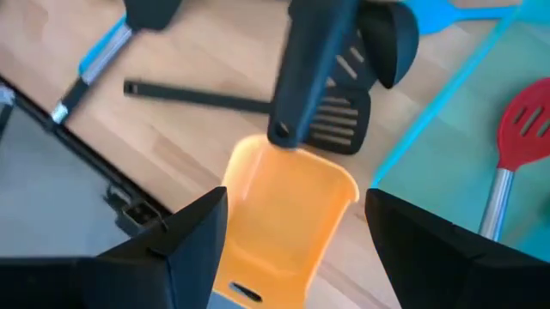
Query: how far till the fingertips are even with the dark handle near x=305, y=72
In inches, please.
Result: 2.6 inches.
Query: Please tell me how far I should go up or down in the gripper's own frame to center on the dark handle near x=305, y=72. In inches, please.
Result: The gripper's vertical error to the dark handle near x=305, y=72, expressed in its own frame, is 1.7 inches up.
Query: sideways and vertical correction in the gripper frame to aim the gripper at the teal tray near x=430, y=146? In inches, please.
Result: The alignment correction needed for the teal tray near x=430, y=146 in the gripper frame is 7.1 inches right and 2.2 inches down.
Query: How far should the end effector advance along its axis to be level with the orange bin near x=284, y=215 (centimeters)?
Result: Estimated 23.9 centimeters.
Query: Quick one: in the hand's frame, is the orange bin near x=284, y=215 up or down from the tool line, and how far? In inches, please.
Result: The gripper's vertical error to the orange bin near x=284, y=215, expressed in its own frame, is 6.5 inches down.
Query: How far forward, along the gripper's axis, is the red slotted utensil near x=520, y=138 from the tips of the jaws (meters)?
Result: About 0.201 meters, forward only.
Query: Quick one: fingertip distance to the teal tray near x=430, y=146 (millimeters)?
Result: Around 296 millimeters to the teal tray near x=430, y=146.
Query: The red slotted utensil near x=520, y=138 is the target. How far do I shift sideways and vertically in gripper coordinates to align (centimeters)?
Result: To center the red slotted utensil near x=520, y=138 on the tool axis, the gripper moves 26.6 centimeters right and 3.8 centimeters down.
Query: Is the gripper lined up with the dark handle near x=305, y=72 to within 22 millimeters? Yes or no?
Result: No
